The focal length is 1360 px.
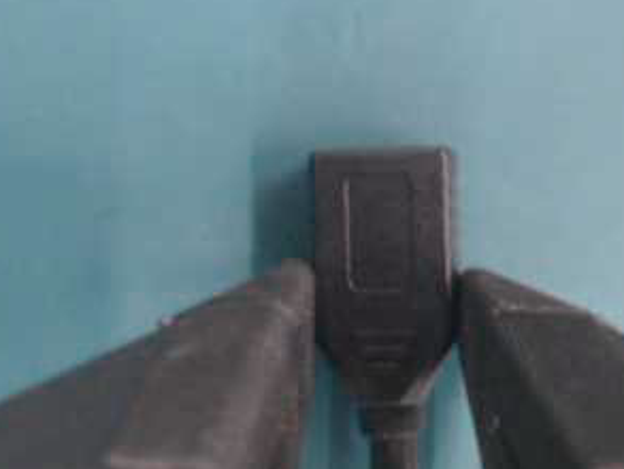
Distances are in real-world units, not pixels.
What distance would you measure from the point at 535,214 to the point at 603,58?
0.86 inches

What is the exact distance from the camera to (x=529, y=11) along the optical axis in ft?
0.566

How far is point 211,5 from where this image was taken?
17.2 cm

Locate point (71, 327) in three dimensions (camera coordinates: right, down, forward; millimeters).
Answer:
(-31, 12, 173)

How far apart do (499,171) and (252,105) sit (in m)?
0.033

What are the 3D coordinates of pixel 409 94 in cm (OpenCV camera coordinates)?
(1.2, -1.8, 17.3)

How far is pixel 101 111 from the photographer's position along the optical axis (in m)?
0.173

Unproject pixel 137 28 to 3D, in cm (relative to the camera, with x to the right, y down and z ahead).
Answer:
(-2.2, -2.6, 17.2)

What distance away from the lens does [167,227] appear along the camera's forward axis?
17.3cm

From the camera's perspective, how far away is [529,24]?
17.3 centimetres

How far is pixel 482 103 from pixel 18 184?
6.0cm

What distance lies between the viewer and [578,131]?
6.81 inches

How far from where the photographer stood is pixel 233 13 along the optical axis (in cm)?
17.2

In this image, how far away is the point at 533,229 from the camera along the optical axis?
17.3 centimetres

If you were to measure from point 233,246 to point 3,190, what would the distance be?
0.030 meters

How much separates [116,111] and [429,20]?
42 mm

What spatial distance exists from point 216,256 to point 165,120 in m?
0.019

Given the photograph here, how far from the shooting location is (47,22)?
0.172 metres
